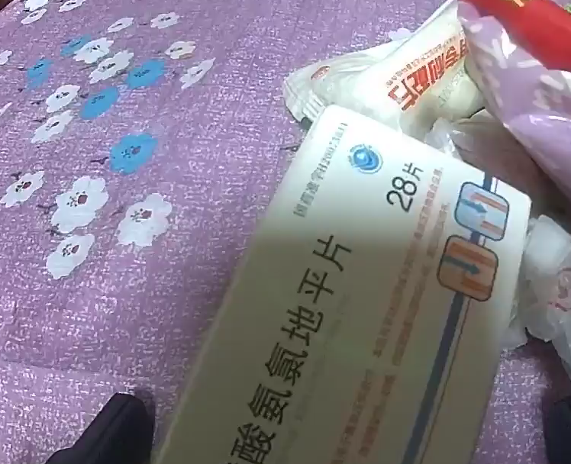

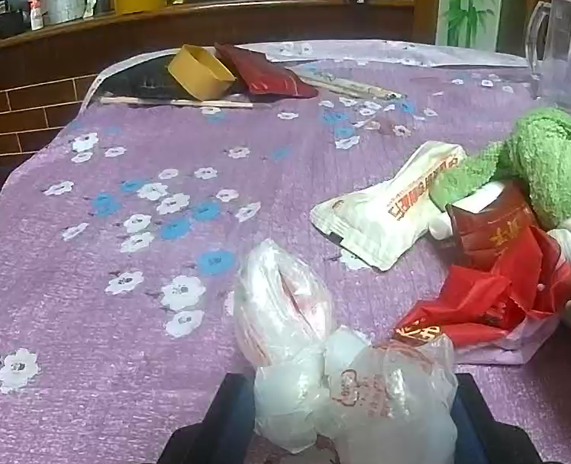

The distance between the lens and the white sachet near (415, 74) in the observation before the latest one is 0.154m.
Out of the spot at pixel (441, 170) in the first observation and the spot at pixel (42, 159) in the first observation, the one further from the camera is the spot at pixel (42, 159) in the first observation.
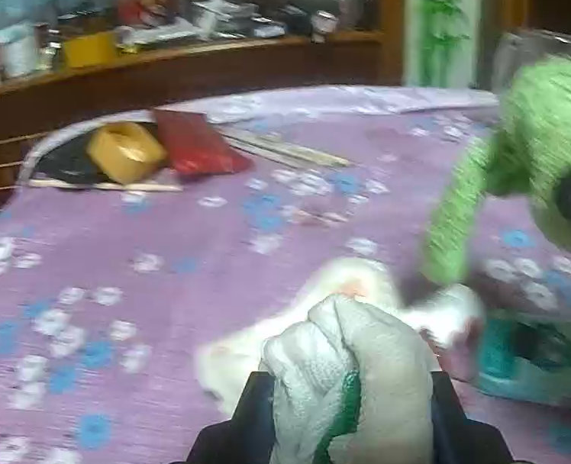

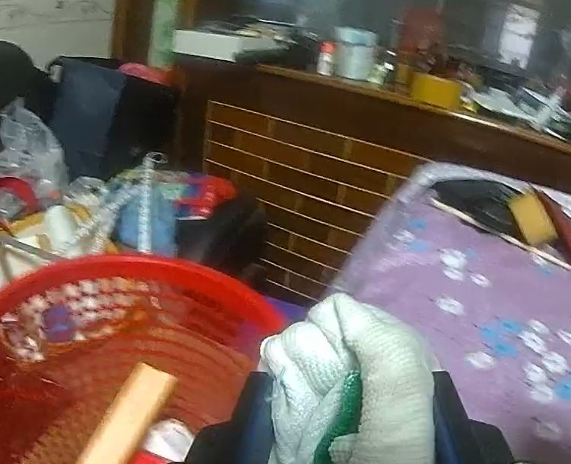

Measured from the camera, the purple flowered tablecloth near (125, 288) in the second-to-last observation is 0.320m away.
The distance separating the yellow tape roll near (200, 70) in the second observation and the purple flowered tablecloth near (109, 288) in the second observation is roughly 0.316m.
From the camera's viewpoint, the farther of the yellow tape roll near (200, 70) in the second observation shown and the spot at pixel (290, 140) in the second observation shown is the yellow tape roll near (200, 70) in the second observation shown.
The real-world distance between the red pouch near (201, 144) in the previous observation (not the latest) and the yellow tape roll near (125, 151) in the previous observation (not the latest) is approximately 0.085m.
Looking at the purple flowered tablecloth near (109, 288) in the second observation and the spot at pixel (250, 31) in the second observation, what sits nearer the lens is the purple flowered tablecloth near (109, 288) in the second observation.
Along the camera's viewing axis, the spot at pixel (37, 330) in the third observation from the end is 0.217m out.
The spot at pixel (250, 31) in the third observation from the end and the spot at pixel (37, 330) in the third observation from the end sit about 0.760m from each other.
